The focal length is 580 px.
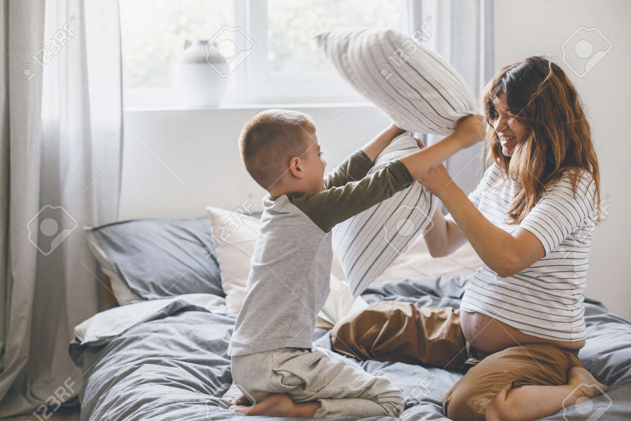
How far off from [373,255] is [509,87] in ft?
1.65

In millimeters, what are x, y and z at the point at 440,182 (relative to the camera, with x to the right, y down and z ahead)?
(275, -61, 1266)

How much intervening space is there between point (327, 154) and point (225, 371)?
3.94ft

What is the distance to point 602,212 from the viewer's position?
171cm

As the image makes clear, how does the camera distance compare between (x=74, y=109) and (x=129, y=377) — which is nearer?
(x=129, y=377)

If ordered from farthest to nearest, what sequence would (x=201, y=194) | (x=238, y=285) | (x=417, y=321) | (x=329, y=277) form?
(x=201, y=194) > (x=238, y=285) > (x=417, y=321) > (x=329, y=277)

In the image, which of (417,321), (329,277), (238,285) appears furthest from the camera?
(238,285)

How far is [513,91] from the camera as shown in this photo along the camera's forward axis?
131cm

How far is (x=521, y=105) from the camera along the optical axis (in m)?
1.30

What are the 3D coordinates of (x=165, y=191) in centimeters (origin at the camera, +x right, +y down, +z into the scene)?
(-62, -8, 237)

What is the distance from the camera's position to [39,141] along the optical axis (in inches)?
81.6

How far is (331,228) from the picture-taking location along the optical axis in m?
1.22

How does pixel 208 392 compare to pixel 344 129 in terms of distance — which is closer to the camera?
pixel 208 392

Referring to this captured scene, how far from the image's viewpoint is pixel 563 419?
1.11m

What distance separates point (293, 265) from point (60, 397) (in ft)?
4.58

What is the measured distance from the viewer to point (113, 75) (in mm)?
2178

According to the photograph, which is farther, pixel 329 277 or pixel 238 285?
pixel 238 285

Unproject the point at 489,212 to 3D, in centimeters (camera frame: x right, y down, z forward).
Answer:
(45, 1, 151)

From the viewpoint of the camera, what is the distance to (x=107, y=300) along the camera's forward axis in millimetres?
2168

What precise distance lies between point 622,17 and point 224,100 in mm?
1806

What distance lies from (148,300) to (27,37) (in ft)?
3.36

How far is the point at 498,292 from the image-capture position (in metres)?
1.35

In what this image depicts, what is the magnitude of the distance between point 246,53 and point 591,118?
156cm
